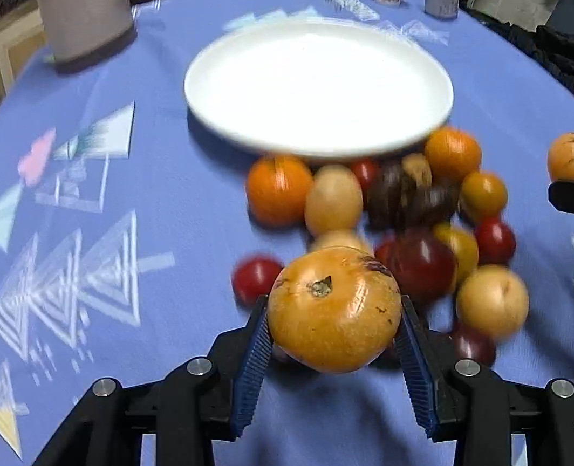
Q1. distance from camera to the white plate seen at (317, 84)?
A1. 31.5cm

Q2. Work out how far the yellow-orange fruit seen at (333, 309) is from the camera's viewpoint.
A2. 9.6cm

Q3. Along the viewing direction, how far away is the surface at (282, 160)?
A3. 21.2cm

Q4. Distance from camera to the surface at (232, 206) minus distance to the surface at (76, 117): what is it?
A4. -8.9cm

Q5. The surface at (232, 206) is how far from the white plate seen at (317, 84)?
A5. 16.8cm

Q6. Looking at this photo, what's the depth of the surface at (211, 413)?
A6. 6.5cm

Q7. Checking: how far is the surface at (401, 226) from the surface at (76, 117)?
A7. 37.8cm

